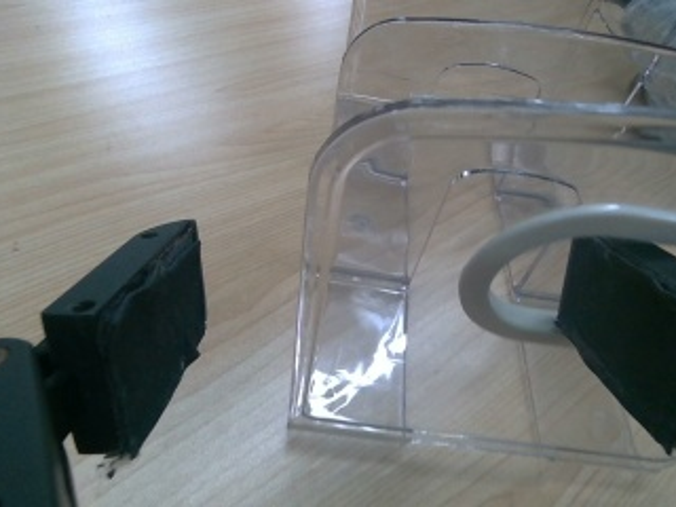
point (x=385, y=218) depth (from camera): 254 mm
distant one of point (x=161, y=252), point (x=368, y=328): point (x=368, y=328)
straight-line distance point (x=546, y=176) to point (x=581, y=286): 218 mm
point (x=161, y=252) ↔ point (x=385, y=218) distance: 180 mm
